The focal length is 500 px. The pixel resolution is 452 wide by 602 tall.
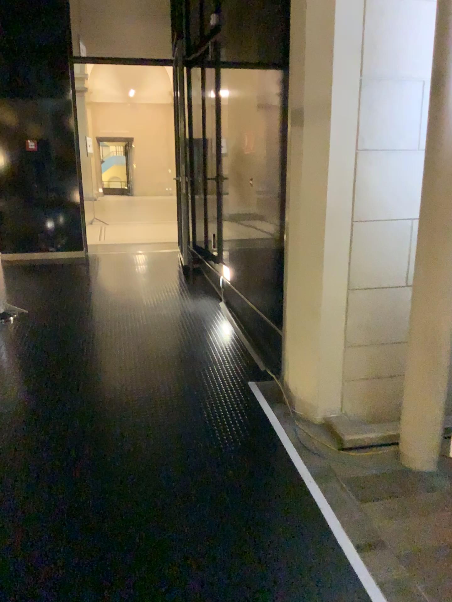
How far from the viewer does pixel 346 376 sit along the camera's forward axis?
3125mm

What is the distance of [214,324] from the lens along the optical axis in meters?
4.50

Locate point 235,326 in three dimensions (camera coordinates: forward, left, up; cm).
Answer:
(440, -9, -29)

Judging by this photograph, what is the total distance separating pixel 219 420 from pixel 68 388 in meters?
1.02

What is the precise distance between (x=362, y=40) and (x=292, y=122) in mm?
545

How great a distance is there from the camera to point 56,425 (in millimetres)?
2846

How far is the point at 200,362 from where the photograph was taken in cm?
369

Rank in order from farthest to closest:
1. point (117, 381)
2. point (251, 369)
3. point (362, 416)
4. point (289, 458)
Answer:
1. point (251, 369)
2. point (117, 381)
3. point (362, 416)
4. point (289, 458)

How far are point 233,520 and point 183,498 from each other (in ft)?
0.85

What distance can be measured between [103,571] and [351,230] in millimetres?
2113

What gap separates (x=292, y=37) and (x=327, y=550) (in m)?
2.55

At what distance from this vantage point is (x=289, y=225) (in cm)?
299

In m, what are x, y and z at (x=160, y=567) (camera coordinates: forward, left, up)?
(1.91, 0.25, -1.04)

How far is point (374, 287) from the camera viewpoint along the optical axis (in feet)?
9.85

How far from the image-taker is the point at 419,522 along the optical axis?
2268mm

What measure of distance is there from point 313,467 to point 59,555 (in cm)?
131

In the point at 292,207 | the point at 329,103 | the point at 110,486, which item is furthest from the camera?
the point at 292,207

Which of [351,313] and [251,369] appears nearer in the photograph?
[351,313]

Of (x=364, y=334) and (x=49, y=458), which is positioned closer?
(x=49, y=458)

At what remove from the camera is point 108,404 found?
3061 millimetres

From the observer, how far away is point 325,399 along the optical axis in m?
3.15

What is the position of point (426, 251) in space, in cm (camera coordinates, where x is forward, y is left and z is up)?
(240, -96, 21)

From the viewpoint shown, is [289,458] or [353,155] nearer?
[289,458]
